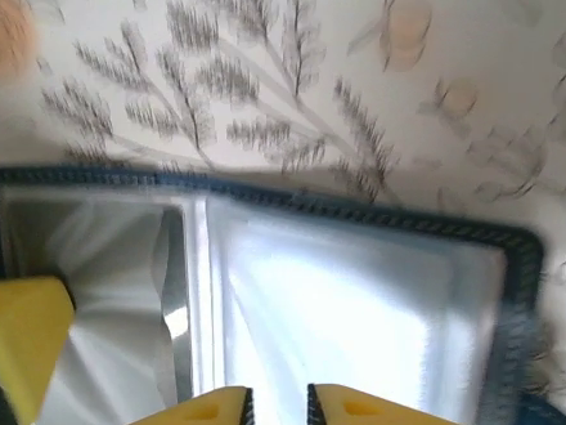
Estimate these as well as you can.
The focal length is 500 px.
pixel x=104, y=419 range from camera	170 mm
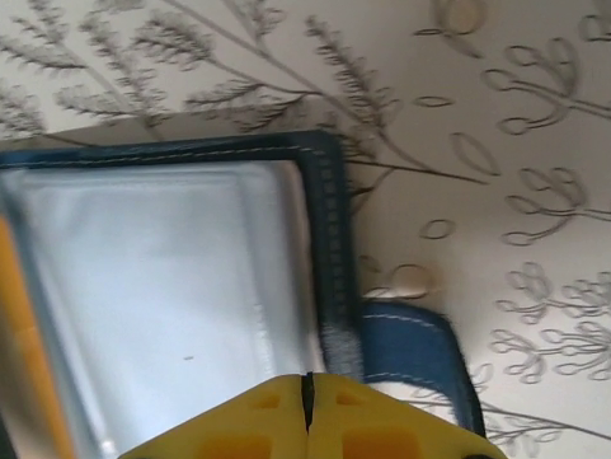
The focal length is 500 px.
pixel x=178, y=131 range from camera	107 mm
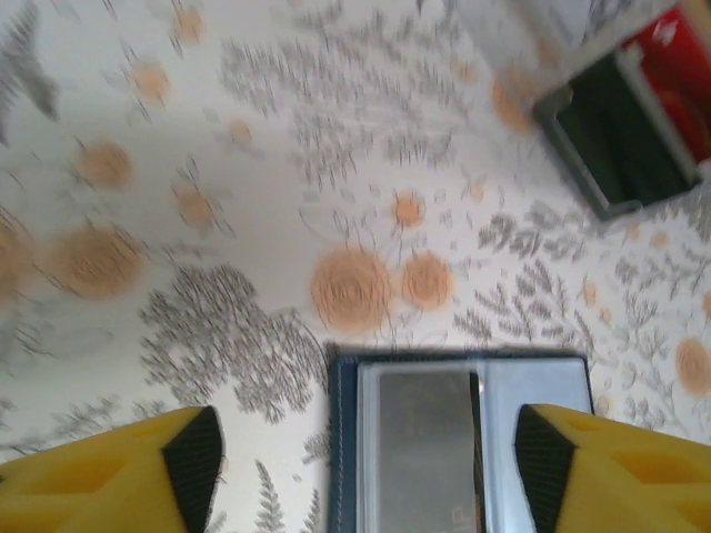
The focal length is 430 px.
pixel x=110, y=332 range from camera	163 mm
